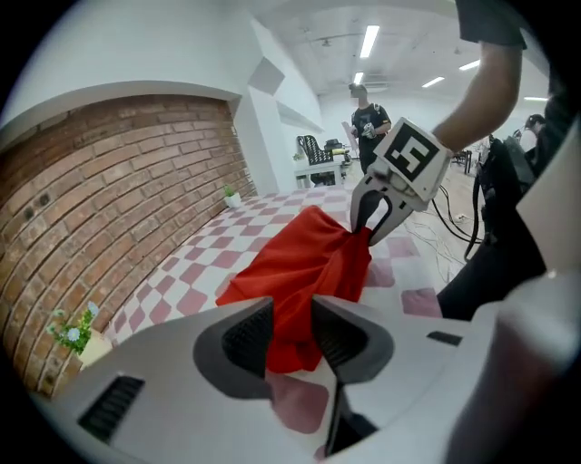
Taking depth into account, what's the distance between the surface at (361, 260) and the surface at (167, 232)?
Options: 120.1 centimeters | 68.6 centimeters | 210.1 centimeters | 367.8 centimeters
68.6 centimeters

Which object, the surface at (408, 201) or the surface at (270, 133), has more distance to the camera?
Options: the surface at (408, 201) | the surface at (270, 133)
the surface at (270, 133)

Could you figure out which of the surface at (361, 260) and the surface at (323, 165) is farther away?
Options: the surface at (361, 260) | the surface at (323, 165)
the surface at (323, 165)

